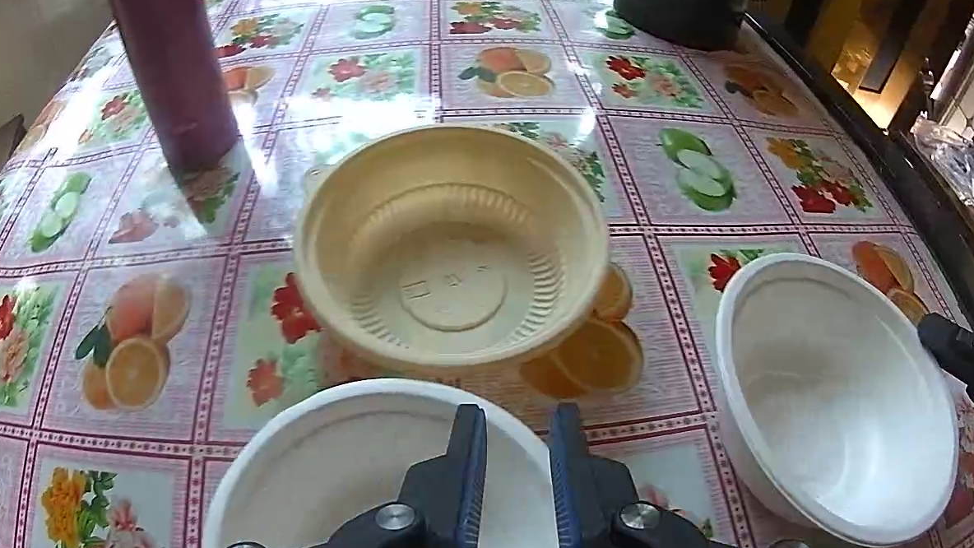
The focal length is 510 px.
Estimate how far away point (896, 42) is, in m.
1.073
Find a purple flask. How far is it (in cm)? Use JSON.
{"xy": [163, 20], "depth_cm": 21.9}
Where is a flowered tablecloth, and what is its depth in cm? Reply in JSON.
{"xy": [130, 324], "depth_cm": 22.9}
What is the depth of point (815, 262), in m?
0.227
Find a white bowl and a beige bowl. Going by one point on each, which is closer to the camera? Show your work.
White bowl: pixel (344, 489), depth ≈ 18.3 cm
Beige bowl: pixel (451, 258), depth ≈ 27.1 cm
Comparison: 18.3 < 27.1
Closer to the camera: white bowl
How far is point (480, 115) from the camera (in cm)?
35.6
